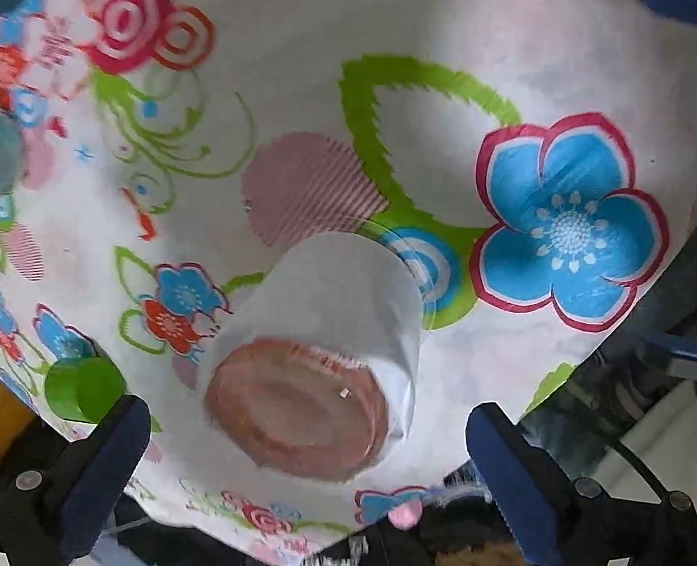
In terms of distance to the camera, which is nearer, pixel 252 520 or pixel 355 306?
pixel 355 306

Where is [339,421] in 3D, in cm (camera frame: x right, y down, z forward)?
(-0.2, 3.7, 9.9)

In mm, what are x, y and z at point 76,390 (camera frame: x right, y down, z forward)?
(-179, 72, 204)

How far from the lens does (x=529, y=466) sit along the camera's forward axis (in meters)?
0.078

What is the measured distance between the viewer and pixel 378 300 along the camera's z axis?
0.395 ft

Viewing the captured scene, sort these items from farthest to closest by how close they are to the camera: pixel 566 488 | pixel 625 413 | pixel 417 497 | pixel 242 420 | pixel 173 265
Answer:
1. pixel 625 413
2. pixel 417 497
3. pixel 173 265
4. pixel 242 420
5. pixel 566 488

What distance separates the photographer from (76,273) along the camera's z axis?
205 millimetres

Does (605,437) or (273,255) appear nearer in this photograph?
(273,255)

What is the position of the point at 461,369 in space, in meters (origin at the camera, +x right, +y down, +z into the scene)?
(0.053, 0.040, 0.172)

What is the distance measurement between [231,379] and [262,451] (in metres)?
0.031

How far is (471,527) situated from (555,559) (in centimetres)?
78.9

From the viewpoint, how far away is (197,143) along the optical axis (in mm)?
146

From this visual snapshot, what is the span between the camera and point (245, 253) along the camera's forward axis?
0.552 feet

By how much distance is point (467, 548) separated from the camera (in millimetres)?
677

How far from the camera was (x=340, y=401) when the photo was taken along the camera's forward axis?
0.095m

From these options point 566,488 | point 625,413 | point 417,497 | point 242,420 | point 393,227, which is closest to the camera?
point 566,488

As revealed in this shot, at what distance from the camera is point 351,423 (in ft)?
0.323

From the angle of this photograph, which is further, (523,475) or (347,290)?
(347,290)

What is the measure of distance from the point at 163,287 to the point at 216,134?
3.59 inches

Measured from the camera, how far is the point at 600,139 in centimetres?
11.1

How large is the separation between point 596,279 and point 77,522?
0.186 metres

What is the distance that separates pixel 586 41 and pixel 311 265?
0.419ft

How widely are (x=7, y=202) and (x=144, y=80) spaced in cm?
16.5
